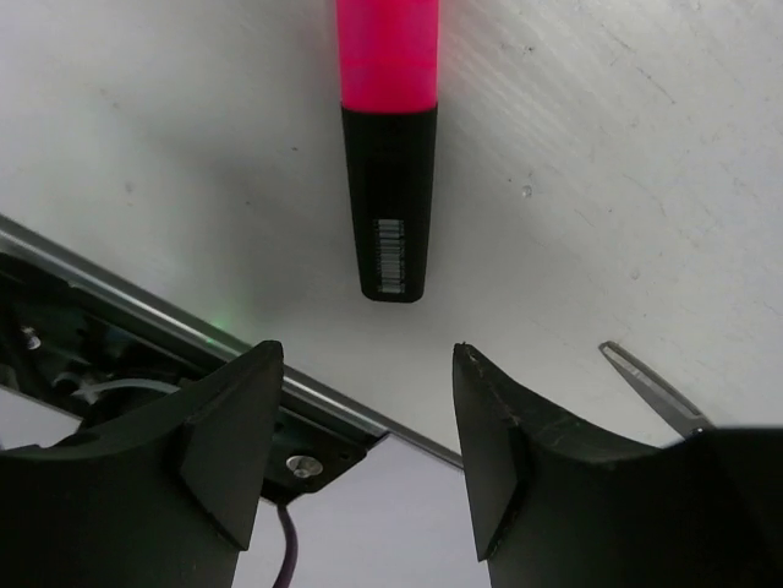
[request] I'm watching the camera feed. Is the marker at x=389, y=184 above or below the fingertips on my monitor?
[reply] above
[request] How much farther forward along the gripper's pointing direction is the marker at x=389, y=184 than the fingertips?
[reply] 39 millimetres
